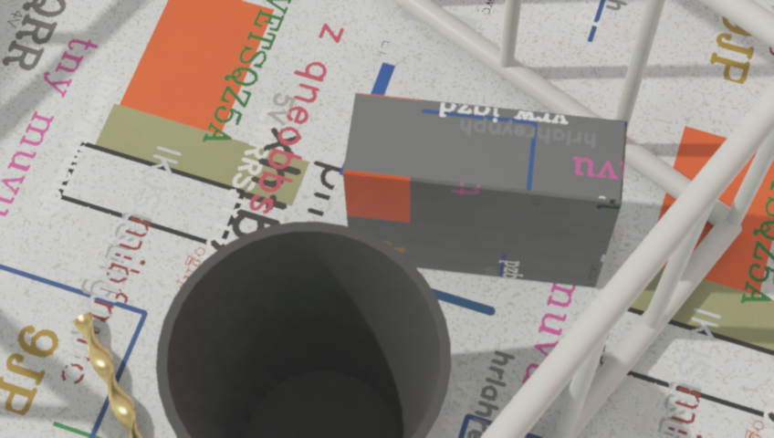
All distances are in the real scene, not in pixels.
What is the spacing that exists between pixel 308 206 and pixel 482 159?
0.09 metres

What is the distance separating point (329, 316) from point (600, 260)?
0.307 feet

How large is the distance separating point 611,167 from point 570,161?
1.3 centimetres

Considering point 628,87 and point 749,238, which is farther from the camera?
point 749,238

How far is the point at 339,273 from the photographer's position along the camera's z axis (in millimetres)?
431

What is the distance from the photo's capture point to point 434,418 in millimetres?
389

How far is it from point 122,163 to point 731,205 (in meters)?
0.21

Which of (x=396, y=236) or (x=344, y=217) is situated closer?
(x=396, y=236)

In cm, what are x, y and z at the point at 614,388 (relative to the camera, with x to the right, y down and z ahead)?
(7.5, 5.6, 48.2)

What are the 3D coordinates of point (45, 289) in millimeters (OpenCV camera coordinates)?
(-119, 25, 506)

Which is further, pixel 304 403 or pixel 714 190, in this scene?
pixel 304 403

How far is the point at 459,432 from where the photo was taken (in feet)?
1.58

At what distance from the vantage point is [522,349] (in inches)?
19.48

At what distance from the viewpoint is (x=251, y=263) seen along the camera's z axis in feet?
1.38

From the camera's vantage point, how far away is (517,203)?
0.45 meters

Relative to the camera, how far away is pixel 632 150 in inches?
20.26

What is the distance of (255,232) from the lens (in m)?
0.41
